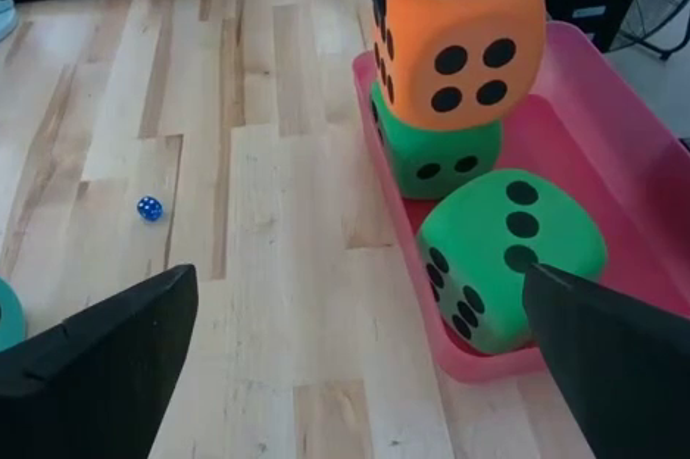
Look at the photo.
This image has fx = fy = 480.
Moving forward 73 millimetres along where it's aimed, does the hand stay short of the green die near [508, 224]? (yes/no)
Yes
From the jaws, how far left or right is the green die near [508, 224] (millimetres)? A rough figure will do. Leave out the unit. Count right as positive.
89
